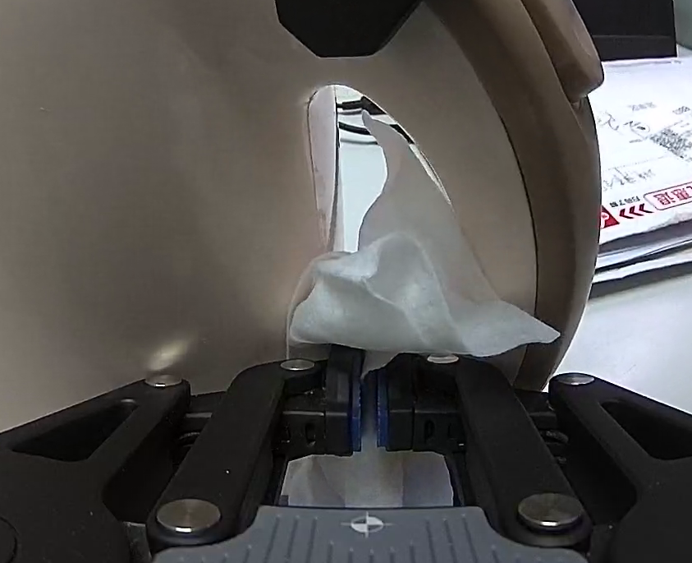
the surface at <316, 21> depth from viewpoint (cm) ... 8.6
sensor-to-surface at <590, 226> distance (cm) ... 11.2
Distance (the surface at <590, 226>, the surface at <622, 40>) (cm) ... 54.6
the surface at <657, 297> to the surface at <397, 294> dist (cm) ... 28.0
